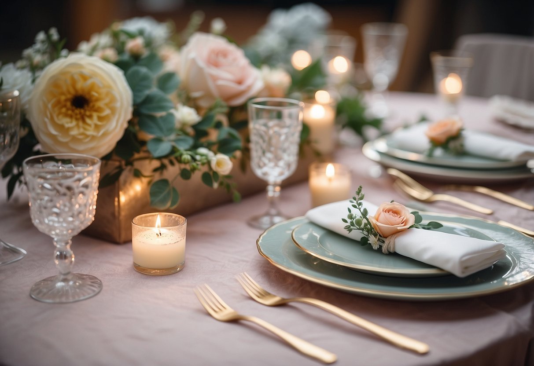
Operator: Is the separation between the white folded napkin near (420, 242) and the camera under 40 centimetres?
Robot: No.
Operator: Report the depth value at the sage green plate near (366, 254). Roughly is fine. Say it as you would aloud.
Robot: Eighty-seven centimetres.
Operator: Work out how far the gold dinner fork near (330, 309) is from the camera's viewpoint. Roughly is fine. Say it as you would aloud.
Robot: Seventy-eight centimetres.
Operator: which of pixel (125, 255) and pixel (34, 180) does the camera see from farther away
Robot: Pixel (125, 255).
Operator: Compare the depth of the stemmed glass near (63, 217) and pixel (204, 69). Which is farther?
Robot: Pixel (204, 69).
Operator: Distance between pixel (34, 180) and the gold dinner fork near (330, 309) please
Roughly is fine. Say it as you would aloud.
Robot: Thirty-one centimetres.
